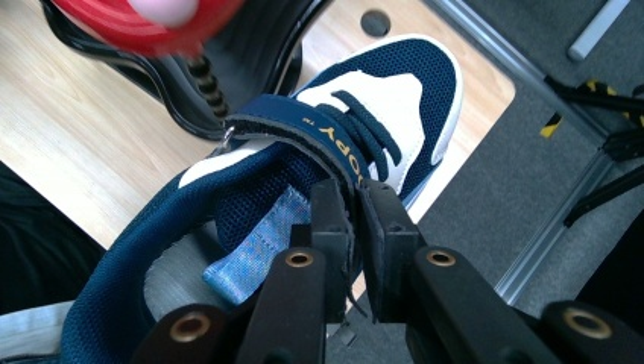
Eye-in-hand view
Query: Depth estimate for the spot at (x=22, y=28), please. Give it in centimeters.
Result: 46.1 centimeters
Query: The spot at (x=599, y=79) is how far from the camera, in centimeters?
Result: 127.1 centimeters
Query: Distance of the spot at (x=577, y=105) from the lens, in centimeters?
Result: 122.7 centimeters
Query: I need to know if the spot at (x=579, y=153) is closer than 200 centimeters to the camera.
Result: yes
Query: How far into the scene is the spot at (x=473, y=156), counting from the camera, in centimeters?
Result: 118.7 centimeters
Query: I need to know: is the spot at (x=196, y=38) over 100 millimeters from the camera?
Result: yes
